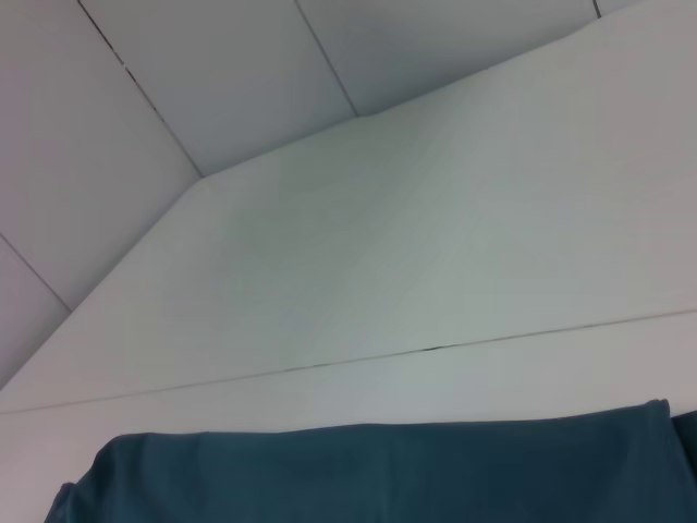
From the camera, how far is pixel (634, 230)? Close to 49.5 cm.
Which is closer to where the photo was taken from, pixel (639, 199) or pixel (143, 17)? Pixel (639, 199) is closer.
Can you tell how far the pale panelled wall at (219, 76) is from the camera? Roughly 113.8 cm.
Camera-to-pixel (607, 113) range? Roughly 66.4 cm.
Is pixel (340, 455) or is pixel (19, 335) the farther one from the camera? Pixel (19, 335) is the farther one.
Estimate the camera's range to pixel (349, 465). Estimated at 44.8 cm.
